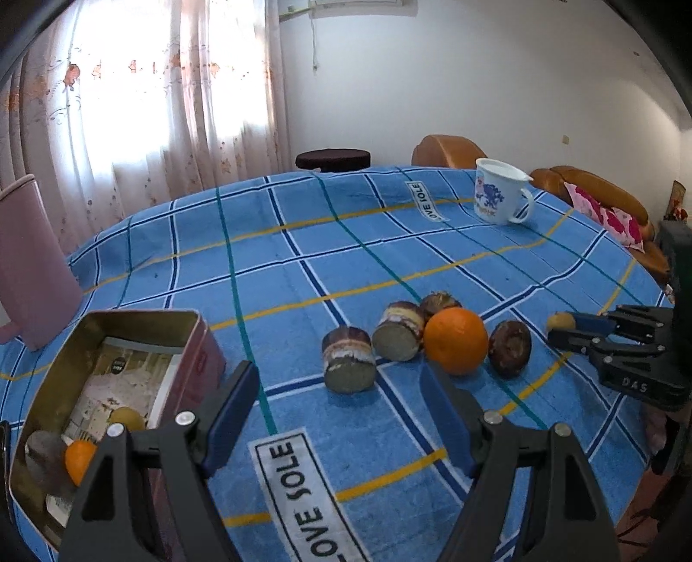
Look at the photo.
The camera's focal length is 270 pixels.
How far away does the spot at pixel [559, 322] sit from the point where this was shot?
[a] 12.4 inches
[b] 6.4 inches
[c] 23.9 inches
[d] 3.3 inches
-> [b] 6.4 inches
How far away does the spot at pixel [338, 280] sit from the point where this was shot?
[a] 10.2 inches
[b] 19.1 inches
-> [a] 10.2 inches
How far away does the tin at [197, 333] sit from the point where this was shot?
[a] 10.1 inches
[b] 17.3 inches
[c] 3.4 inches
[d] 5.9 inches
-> [d] 5.9 inches
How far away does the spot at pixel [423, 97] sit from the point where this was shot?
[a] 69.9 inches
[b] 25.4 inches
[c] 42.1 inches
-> [a] 69.9 inches
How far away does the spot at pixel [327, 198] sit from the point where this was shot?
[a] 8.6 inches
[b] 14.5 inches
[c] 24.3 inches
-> [b] 14.5 inches
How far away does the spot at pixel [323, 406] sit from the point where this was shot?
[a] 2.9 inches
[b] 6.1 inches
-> [b] 6.1 inches
